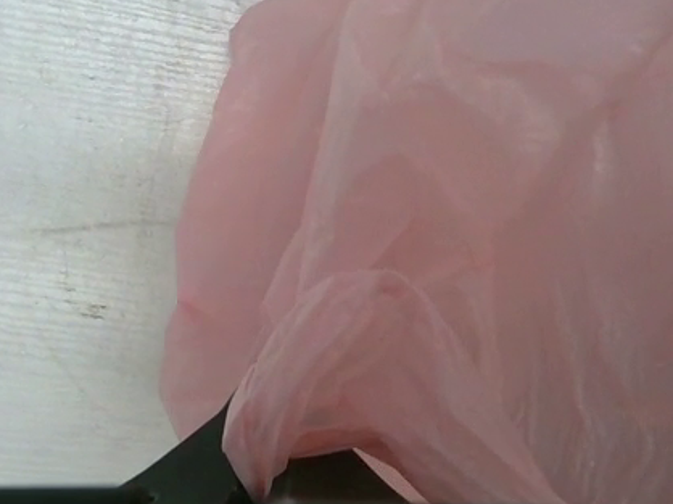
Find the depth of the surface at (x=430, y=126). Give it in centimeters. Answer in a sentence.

The surface at (x=430, y=126) has a depth from the camera of 24.6 cm.

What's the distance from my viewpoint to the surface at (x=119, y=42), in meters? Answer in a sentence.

The estimated depth of the surface at (x=119, y=42) from the camera is 0.229 m.

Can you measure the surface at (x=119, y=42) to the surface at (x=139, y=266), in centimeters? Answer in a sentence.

The real-world distance between the surface at (x=119, y=42) and the surface at (x=139, y=266) is approximately 8.2 cm.

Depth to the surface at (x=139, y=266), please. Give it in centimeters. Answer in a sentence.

The camera is separated from the surface at (x=139, y=266) by 24.4 cm.

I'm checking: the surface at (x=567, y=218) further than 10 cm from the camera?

yep

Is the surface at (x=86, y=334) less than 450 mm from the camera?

yep

